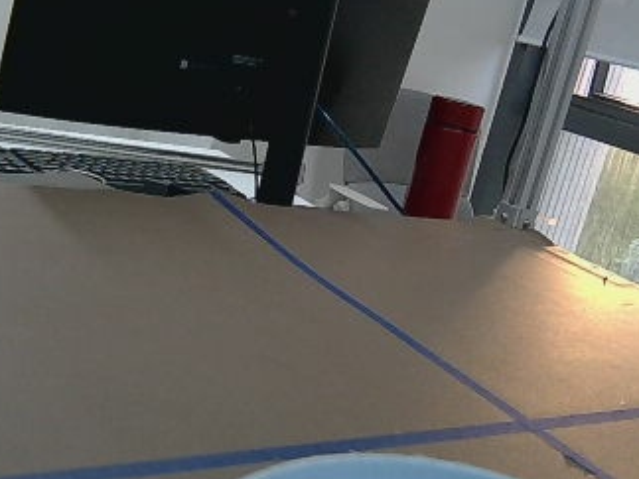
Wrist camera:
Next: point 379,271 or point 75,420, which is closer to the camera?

point 75,420

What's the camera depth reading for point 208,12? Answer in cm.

90.1 centimetres

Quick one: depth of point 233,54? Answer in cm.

94.2 centimetres

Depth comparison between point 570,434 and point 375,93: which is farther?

point 375,93

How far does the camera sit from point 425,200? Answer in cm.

104.9 centimetres

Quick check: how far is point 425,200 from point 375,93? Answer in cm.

15.7 centimetres

